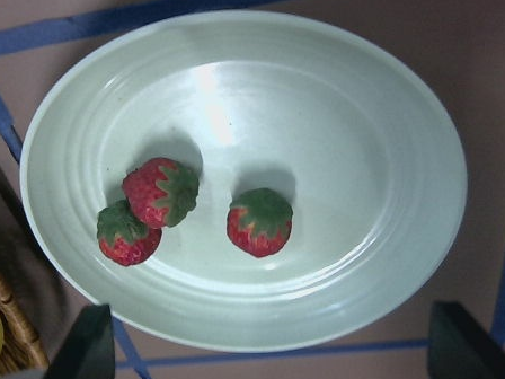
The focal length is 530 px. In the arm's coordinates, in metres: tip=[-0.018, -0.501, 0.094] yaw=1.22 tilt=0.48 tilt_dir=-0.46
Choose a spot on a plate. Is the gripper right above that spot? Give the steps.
Plate: pixel (284, 103)
Where the gripper would land: (272, 140)
Error right in the image ≈ 0.005 m
Error up in the image ≈ 0.020 m
Image right, in the arm's axes = (cos(yaw), sin(yaw)) = (cos(1.22), sin(1.22)) = (0.344, 0.939)
Image up, in the arm's axes = (-sin(yaw), cos(yaw)) = (-0.939, 0.344)
Move = error right × image right + error up × image up = 0.005 × (0.344, 0.939) + 0.020 × (-0.939, 0.344) = (-0.017, 0.012) m
Target = tip + move = (-0.018, -0.501) + (-0.017, 0.012) = (-0.035, -0.489) m
Length of the move = √((-0.017)² + 0.012²) = 0.021 m
Lined up (within 0.02 m)? 0.021 ≥ 0.02, so no
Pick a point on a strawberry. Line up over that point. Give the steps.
Strawberry: pixel (161, 188)
Where the gripper would land: (272, 140)
Error right in the image ≈ -0.046 m
Error up in the image ≈ -0.011 m
Image right, in the arm's axes = (cos(yaw), sin(yaw)) = (cos(1.22), sin(1.22)) = (0.344, 0.939)
Image up, in the arm's axes = (-sin(yaw), cos(yaw)) = (-0.939, 0.344)
Move = error right × image right + error up × image up = -0.046 × (0.344, 0.939) + (-0.011) × (-0.939, 0.344) = (-0.005, -0.047) m
Target = tip + move = (-0.018, -0.501) + (-0.005, -0.047) = (-0.023, -0.548) m
Length of the move = √((-0.005)² + (-0.047)²) = 0.047 m
Already lined up (within 0.02 m)? 0.047 ≥ 0.02, so no
